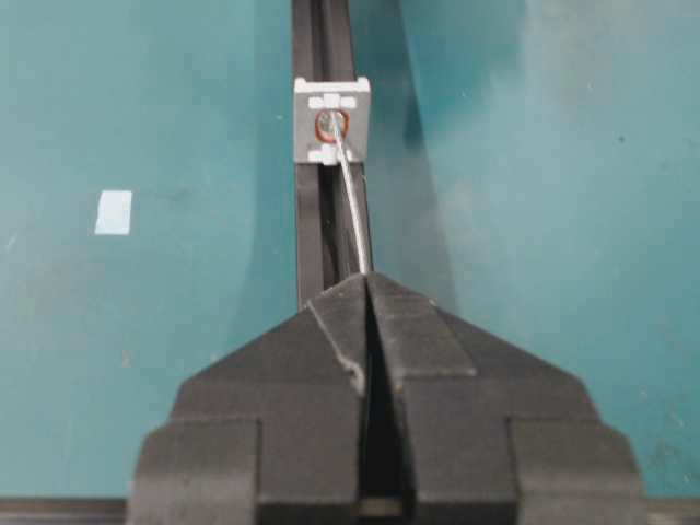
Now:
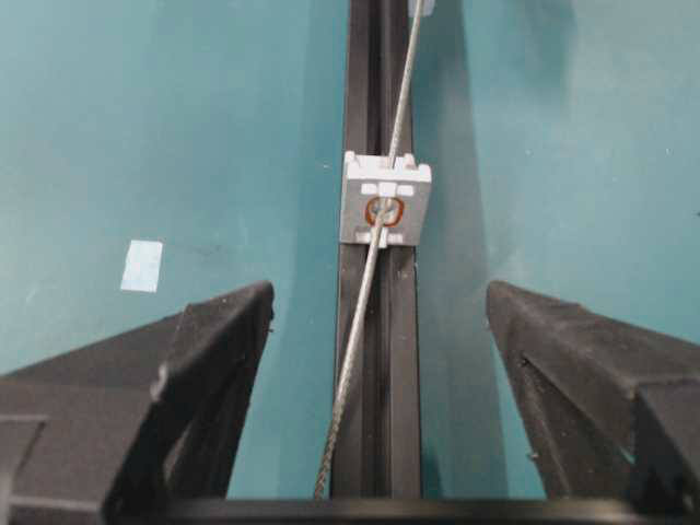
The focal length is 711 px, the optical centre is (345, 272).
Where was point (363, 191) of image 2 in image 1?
[311, 106]
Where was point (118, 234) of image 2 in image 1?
[88, 186]
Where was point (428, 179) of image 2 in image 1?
[367, 90]
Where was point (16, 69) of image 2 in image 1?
out of view
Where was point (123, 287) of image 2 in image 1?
[97, 231]
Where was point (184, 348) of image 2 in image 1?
on the gripper
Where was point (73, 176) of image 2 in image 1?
[42, 138]
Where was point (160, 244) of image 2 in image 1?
[129, 193]
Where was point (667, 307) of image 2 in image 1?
[599, 216]
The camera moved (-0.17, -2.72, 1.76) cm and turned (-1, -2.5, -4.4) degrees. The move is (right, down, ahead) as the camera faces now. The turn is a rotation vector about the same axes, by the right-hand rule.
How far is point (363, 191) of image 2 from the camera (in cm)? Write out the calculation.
Match in image 1: (311, 106)
Lens distortion: small
With the camera's turn undone = (311, 106) rotated by (1, 2.5, 4.4) degrees = (355, 92)
Parallax in y = 92 - 191 = -99 px
Pixels from centre = 92 - 272 = -180 px
Depth = (focal length * move down - pixels from centre * move ahead) / parallax = (711 * (-2.72) - (-180) * 1.76) / (-99) = (-1933.92 - (-316.8)) / (-99) = -1617.12 / (-99) = 16.3 cm
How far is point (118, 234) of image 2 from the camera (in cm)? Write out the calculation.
Match in image 1: (88, 186)
Lens distortion: small
With the camera's turn undone = (88, 186) rotated by (1, 2.5, 4.4) degrees = (130, 157)
Parallax in y = 157 - 234 = -77 px
Pixels from centre = 157 - 272 = -115 px
Depth = (focal length * move down - pixels from centre * move ahead) / parallax = (711 * (-2.72) - (-115) * 1.76) / (-77) = (-1933.92 - (-202.4)) / (-77) = -1731.52 / (-77) = 22.5 cm
